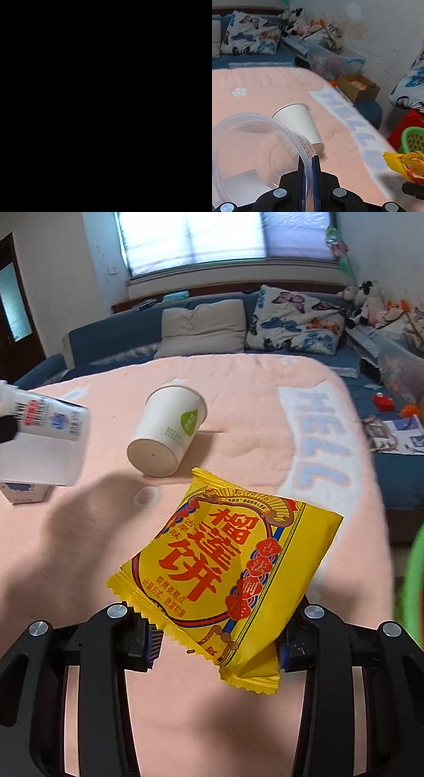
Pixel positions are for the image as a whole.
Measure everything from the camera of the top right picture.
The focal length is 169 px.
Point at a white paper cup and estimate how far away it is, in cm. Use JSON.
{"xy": [300, 123], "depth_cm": 26.4}
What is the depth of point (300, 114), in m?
0.277
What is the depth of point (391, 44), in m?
0.994
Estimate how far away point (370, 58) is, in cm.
117.8
